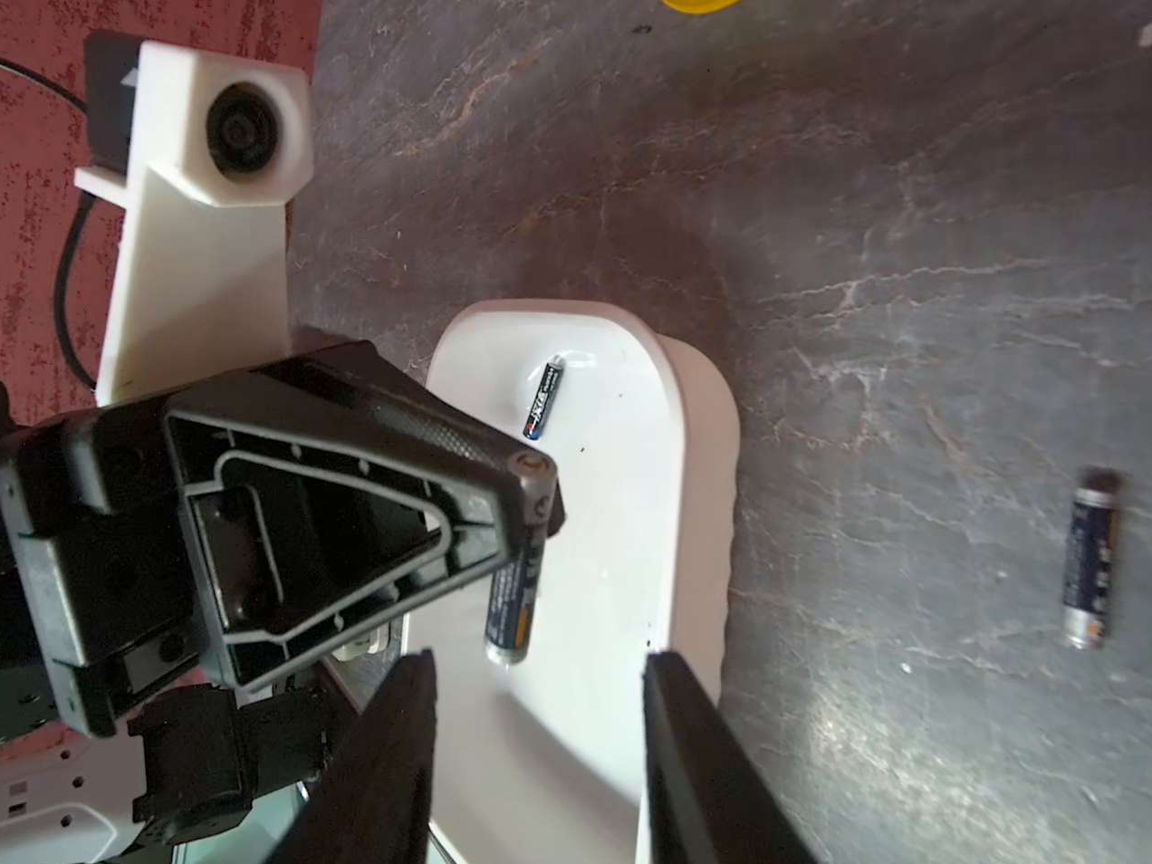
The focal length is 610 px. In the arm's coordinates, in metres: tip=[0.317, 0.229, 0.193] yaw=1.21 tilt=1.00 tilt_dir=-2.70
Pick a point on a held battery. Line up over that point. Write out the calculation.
Held battery: pixel (514, 601)
Going straight down, the gripper lands at: (918, 561)
Error right in the image ≈ -0.023 m
Error up in the image ≈ 0.006 m, ignoring height (the point only appears below the landing spot because of the viewpoint)
Image right, in the arm's axes = (cos(yaw), sin(yaw)) = (cos(1.21), sin(1.21)) = (0.353, 0.936)
Image up, in the arm's axes = (-sin(yaw), cos(yaw)) = (-0.936, 0.353)
Move = error right × image right + error up × image up = -0.023 × (0.353, 0.936) + 0.006 × (-0.936, 0.353) = (-0.014, -0.019) m
Target = tip + move = (0.317, 0.229) + (-0.014, -0.019) = (0.303, 0.210) m
Distance to move = √((-0.014)² + (-0.019)²) = 0.024 m
Lined up to begin with (within 0.02 m)? 0.024 ≥ 0.02, so no
